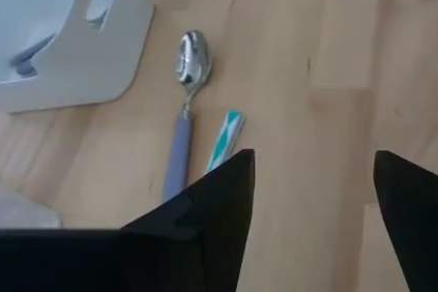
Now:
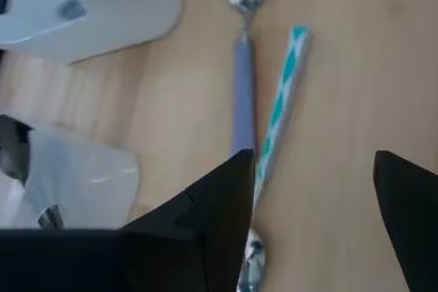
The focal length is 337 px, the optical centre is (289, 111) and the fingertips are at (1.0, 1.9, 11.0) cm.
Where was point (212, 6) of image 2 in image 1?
[161, 82]
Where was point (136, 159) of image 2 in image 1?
[59, 219]
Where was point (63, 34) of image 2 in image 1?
[13, 88]
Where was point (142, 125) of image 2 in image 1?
[73, 184]
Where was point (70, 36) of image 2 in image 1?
[20, 91]
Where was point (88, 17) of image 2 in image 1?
[41, 76]
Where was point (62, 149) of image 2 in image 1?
out of view
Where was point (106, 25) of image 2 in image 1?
[57, 85]
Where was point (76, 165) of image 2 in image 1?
out of view
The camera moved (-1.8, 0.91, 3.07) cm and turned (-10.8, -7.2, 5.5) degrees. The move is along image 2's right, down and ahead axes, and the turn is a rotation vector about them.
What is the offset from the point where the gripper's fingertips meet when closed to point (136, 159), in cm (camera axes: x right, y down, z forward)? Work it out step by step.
Match in image 1: (59, 219)
Lens distortion: small
With the camera's turn undone = (59, 219) rotated by (10.8, 7.2, -5.5) degrees = (132, 164)
Shift in y = 164 - 159 = 5 px, too small to triangulate
Estimated depth ≈ 26.7 cm
Right of the camera = (x - centre x) * depth / focal length = (136 - 289) * 26.7 / 337 = -12.1 cm
Down from the camera = (y - centre y) * depth / focal length = (159 - 111) * 26.7 / 337 = 3.8 cm
From the fingertips = (right, down, depth) - fingertips = (-12.1, 3.8, 26.7) - (1.0, 1.9, 11.0) = (-13.1, 1.9, 15.7) cm
Between the fingers? no
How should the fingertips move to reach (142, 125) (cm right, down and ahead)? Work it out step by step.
Match in image 1: (73, 184)
Lens distortion: small
With the camera's turn undone = (73, 184) rotated by (10.8, 7.2, -5.5) degrees = (137, 133)
Shift in y = 133 - 125 = 8 px, too small to triangulate
Estimated depth ≈ 27.3 cm
Right of the camera = (x - centre x) * depth / focal length = (142 - 289) * 27.3 / 337 = -11.9 cm
Down from the camera = (y - centre y) * depth / focal length = (125 - 111) * 27.3 / 337 = 1.1 cm
From the fingertips = (right, down, depth) - fingertips = (-11.9, 1.1, 27.3) - (1.0, 1.9, 11.0) = (-12.9, -0.8, 16.3) cm
Between the fingers? no
